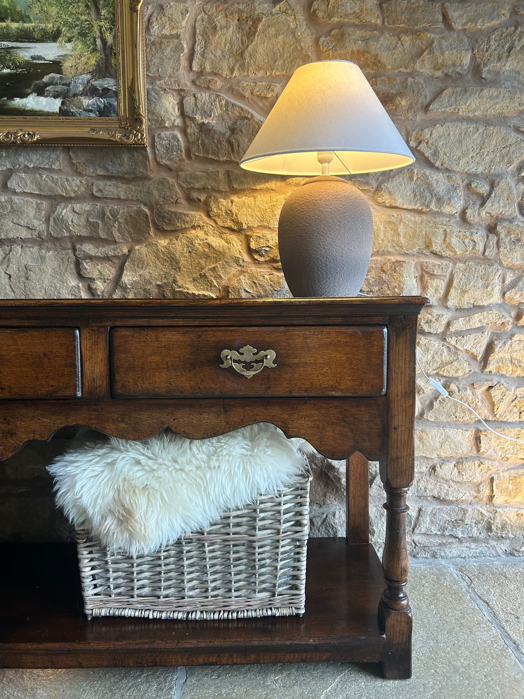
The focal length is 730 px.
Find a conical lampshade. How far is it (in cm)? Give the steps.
Pixel: (327, 126)
Edge pixels: (257, 134), (391, 121)
Size in the image = sqrt((391 - 257)^2 + (134 - 121)^2) = 135 px
Real size: about 29.8 cm
Distance = focal length * real size / size in the image = 730 * 29.8 / 135 = 161.1 cm
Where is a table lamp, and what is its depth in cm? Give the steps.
Pixel: (326, 149)
Edge pixels: (322, 296), (328, 61)
Size in the image = sqrt((328 - 322)^2 + (296 - 61)^2) = 235 px
Real size: about 52.3 cm
Distance = focal length * real size / size in the image = 730 * 52.3 / 235 = 162.5 cm
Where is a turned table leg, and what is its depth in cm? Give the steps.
Pixel: (395, 497)
Edge pixels: (395, 677), (401, 316)
Size in the image = sqrt((401 - 395)^2 + (677 - 316)^2) = 361 px
Real size: about 72.1 cm
Distance = focal length * real size / size in the image = 730 * 72.1 / 361 = 145.8 cm
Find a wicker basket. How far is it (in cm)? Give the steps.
Pixel: (208, 566)
Edge pixels: (82, 593), (304, 545)
Size in the image = sqrt((304 - 82)^2 + (593 - 545)^2) = 227 px
Real size: about 48.1 cm
Distance = focal length * real size / size in the image = 730 * 48.1 / 227 = 154.7 cm
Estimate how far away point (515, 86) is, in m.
1.914
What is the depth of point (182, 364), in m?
1.414
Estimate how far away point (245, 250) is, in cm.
193.7
